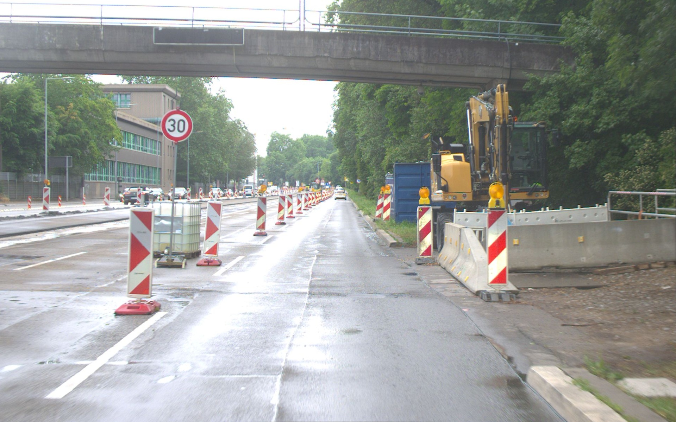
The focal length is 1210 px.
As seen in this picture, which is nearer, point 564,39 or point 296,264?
point 296,264

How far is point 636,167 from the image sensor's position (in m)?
31.3

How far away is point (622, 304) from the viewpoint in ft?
50.4

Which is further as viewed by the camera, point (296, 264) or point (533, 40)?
point (533, 40)

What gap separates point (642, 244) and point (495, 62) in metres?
12.7

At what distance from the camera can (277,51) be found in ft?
109

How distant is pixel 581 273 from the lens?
21.5 metres

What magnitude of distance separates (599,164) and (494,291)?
16.6 metres

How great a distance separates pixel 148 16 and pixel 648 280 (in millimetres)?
18873

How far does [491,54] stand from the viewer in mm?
33204

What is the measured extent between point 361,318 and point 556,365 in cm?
413

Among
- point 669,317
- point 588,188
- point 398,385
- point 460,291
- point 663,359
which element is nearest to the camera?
point 398,385

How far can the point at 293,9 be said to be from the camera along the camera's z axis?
110ft

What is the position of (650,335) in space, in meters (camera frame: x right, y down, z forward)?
(3.32, 1.35, 12.73)

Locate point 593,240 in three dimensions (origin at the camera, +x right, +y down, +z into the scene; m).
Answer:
(4.60, 0.60, 21.51)

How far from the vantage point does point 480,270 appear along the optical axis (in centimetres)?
1867

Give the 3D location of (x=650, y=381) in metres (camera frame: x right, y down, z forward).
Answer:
(2.42, 1.33, 9.26)

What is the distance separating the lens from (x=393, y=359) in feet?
34.9

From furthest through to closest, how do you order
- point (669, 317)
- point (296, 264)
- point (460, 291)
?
1. point (296, 264)
2. point (460, 291)
3. point (669, 317)

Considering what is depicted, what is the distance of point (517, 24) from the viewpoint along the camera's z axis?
38.1 m

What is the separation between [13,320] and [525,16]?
26457 millimetres

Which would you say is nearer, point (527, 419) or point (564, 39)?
point (527, 419)

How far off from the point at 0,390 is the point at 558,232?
14.3m
